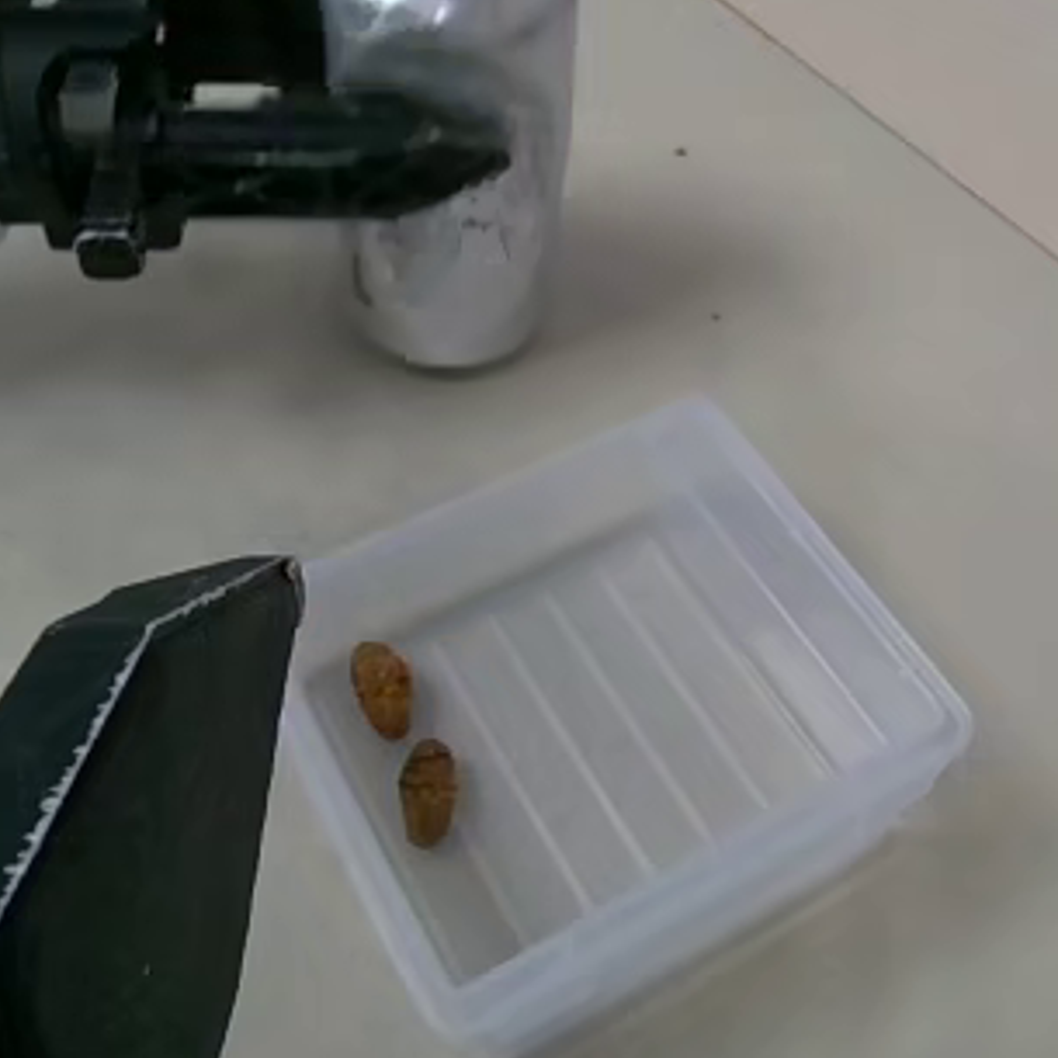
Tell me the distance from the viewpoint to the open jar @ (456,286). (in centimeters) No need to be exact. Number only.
31
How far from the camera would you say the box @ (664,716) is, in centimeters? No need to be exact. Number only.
27
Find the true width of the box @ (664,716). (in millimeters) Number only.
117
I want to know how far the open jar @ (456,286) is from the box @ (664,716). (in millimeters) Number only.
110
